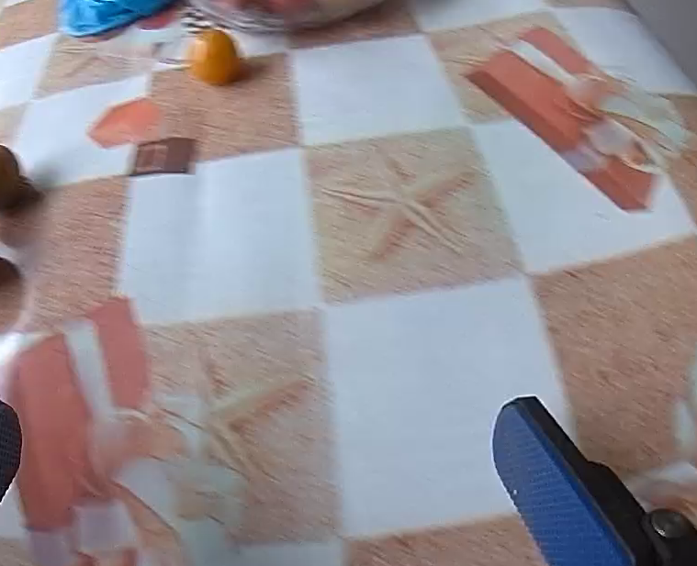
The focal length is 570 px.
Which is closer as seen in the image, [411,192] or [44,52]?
[411,192]

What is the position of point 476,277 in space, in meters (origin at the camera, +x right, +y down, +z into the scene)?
(0.038, -0.001, 0.163)

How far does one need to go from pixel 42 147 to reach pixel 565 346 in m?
0.212

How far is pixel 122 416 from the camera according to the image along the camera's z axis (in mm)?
144

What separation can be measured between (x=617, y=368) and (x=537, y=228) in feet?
0.168

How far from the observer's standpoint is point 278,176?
19.0 cm

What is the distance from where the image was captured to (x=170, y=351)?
0.508ft

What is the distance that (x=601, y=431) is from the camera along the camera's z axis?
0.135 metres

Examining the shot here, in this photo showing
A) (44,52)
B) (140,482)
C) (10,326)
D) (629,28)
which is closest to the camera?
(140,482)

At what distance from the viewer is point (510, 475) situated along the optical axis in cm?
10.9

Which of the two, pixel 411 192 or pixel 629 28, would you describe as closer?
pixel 411 192

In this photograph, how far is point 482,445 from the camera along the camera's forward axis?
13.7 centimetres

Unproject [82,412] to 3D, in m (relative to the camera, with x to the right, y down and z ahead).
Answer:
(-0.074, 0.038, 0.144)

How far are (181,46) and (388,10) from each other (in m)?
0.102

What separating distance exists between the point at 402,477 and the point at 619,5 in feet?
0.798

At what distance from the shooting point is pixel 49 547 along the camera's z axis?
122mm

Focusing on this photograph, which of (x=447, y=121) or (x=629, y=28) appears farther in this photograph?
(x=629, y=28)

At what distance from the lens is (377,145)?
0.642 ft

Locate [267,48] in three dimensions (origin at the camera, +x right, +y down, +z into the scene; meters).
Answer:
(-0.034, -0.105, 0.236)

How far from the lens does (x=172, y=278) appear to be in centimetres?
16.9

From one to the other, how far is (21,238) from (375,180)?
0.129 metres

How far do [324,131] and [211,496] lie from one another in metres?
0.132

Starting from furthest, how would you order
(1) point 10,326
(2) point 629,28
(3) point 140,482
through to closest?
1. (2) point 629,28
2. (1) point 10,326
3. (3) point 140,482
